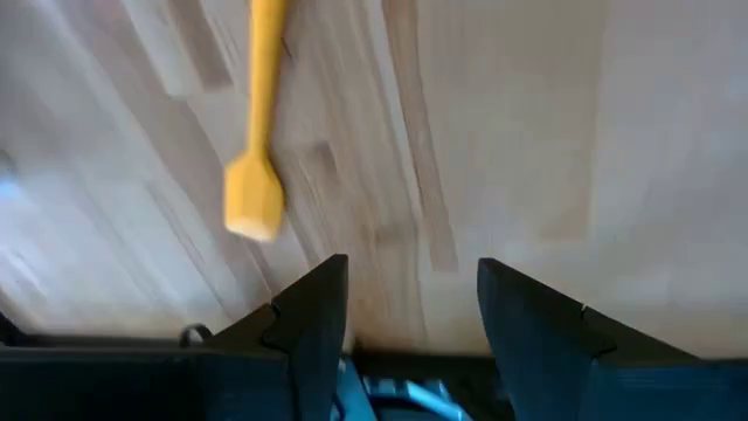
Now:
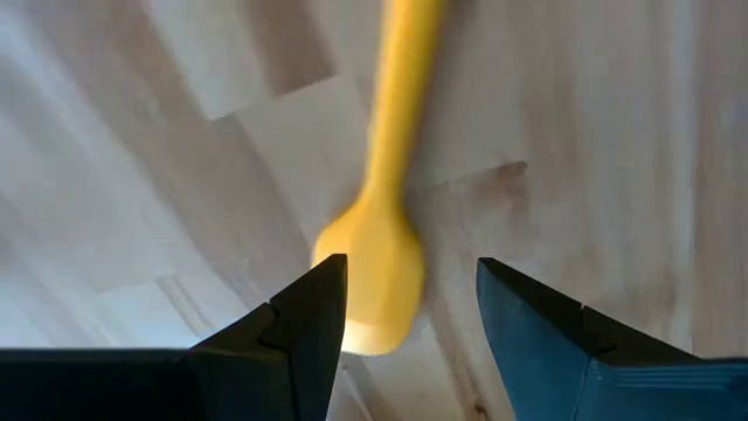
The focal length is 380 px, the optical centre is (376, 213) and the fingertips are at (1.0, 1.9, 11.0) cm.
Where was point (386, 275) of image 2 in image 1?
[259, 192]
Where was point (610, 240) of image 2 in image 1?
[378, 193]
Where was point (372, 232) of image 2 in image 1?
[254, 168]
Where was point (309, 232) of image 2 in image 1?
[223, 162]
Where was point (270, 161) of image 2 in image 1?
[202, 123]
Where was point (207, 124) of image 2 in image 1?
[170, 100]
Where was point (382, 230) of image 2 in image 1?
[255, 167]
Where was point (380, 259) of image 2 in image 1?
[255, 182]
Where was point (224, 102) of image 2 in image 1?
[178, 90]
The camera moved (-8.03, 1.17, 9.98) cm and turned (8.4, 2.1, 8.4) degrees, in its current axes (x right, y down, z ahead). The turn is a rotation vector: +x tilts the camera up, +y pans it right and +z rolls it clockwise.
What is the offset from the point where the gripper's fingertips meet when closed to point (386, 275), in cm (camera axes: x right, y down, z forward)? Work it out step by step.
In image 1: (259, 192)
Lens distortion: small
With the camera's turn undone = (259, 192) rotated by (-8.4, -2.1, -8.4) degrees = (245, 266)
Disparity in x = 245 - 386 = -141 px
Pixels from centre = 245 - 376 = -131 px
Depth = (focal length × move right - pixels from centre × move ahead) / disparity = (380 × (-8.03) - (-131) × 9.98) / (-141) = (-3051.4 - (-1307.38)) / (-141) = -1744.02 / (-141) = 12.4 cm
Right of the camera = (x - centre x) × depth / focal length = (386 - 376) × 12.4 / 380 = 0.3 cm
Down from the camera = (y - centre y) × depth / focal length = (275 - 213) × 12.4 / 380 = 2.0 cm
Offset = (right, down, depth) - fingertips = (0.3, 2.0, 12.4) - (1.0, 1.9, 11.0) = (-0.7, 0.1, 1.4) cm
Between the fingers? maybe
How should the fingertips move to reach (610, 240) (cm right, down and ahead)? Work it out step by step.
In image 1: (378, 193)
Lens distortion: small
With the camera's turn undone = (378, 193) rotated by (-8.4, -2.1, -8.4) degrees = (365, 250)
Disparity in x = 365 - 610 = -245 px
Pixels from centre = 365 - 376 = -11 px
Depth = (focal length × move right - pixels from centre × move ahead) / disparity = (380 × (-8.03) - (-11) × 9.98) / (-245) = (-3051.4 - (-109.78)) / (-245) = -2941.62 / (-245) = 12.0 cm
Right of the camera = (x - centre x) × depth / focal length = (610 - 376) × 12.0 / 380 = 7.4 cm
Down from the camera = (y - centre y) × depth / focal length = (240 - 213) × 12.0 / 380 = 0.9 cm
Offset = (right, down, depth) - fingertips = (7.4, 0.9, 12.0) - (1.0, 1.9, 11.0) = (6.4, -1.0, 1.0) cm
Between the fingers? no
